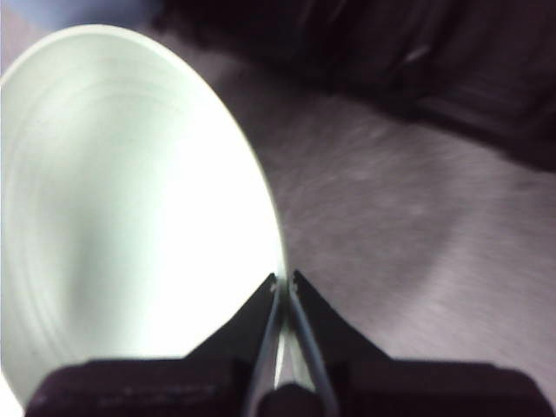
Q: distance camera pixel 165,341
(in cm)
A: 19
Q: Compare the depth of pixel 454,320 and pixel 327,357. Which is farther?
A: pixel 454,320
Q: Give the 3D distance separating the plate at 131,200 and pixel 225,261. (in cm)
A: 6
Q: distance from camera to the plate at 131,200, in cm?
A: 20
